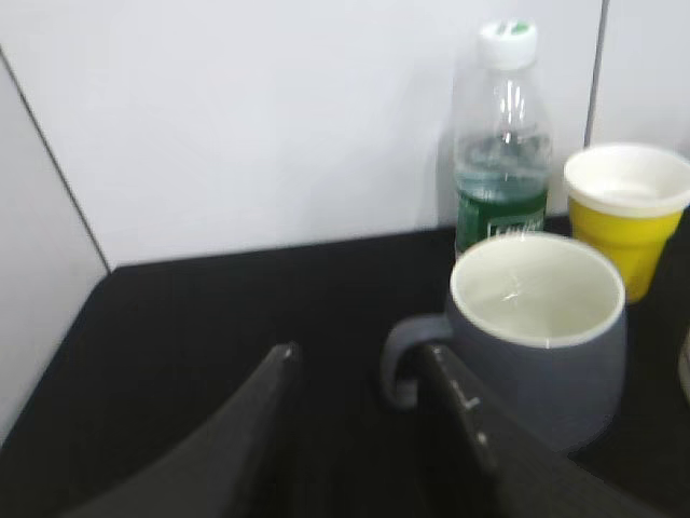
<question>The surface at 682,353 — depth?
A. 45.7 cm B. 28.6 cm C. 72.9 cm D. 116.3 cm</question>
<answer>B. 28.6 cm</answer>
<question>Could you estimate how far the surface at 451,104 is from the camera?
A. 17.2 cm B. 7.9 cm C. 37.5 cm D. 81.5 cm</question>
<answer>C. 37.5 cm</answer>
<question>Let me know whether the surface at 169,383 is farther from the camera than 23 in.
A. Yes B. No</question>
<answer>B. No</answer>
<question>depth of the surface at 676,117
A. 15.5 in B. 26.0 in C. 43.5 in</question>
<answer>A. 15.5 in</answer>
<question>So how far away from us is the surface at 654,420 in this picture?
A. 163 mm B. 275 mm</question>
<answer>B. 275 mm</answer>
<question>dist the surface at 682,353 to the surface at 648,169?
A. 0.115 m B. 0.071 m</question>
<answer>A. 0.115 m</answer>
